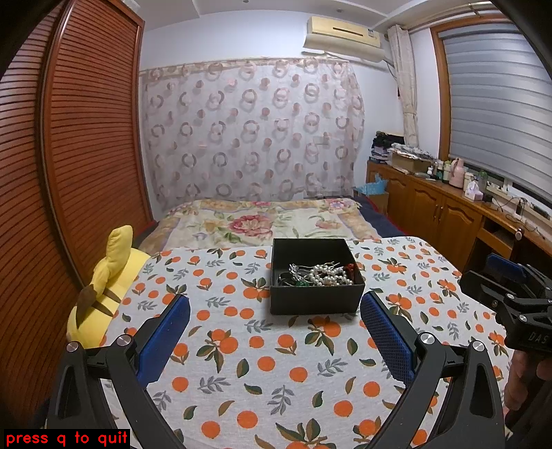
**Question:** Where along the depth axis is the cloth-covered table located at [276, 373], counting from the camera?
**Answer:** 0.21 meters

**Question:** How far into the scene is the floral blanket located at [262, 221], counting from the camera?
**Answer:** 1.28 meters

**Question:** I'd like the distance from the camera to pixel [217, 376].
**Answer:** 0.20 meters

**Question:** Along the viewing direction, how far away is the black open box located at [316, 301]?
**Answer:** 0.28 meters

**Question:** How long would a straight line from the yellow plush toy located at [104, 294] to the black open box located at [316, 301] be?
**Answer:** 0.53 meters

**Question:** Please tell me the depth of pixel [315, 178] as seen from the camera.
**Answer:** 2.20 meters

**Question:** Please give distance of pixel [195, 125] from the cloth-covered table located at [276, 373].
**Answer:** 2.18 meters

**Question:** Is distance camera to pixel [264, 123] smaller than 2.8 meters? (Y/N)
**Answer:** Y

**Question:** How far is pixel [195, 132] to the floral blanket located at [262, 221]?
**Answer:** 1.31 meters

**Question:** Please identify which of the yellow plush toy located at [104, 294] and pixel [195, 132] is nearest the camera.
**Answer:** the yellow plush toy located at [104, 294]

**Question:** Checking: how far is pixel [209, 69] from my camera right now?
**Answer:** 1.55 meters

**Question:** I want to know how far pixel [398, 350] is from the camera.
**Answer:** 0.06 meters

